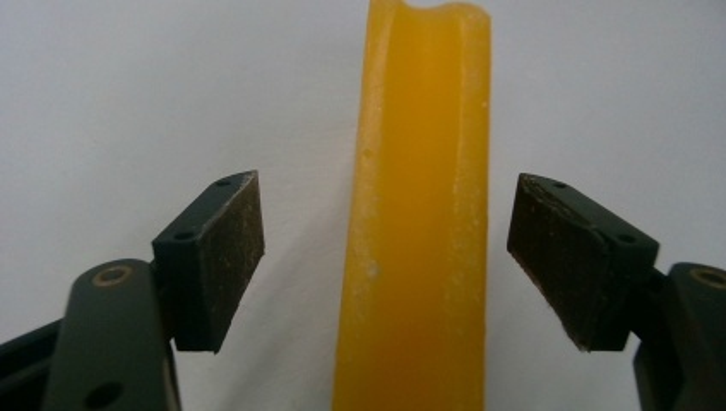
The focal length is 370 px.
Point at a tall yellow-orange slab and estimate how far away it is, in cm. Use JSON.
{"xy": [410, 363], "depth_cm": 7.1}
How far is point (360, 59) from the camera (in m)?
0.155
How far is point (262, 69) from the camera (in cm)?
15.3
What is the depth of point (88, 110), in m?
0.148
